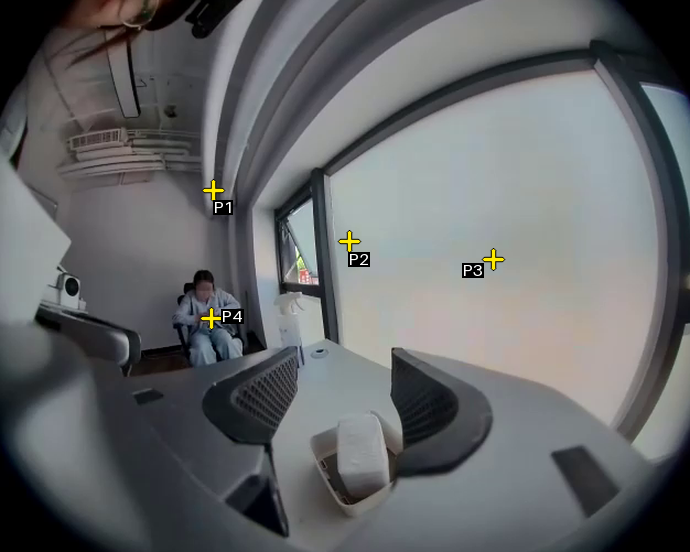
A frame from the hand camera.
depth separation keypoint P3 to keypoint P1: 90cm
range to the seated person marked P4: 122cm
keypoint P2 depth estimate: 101cm
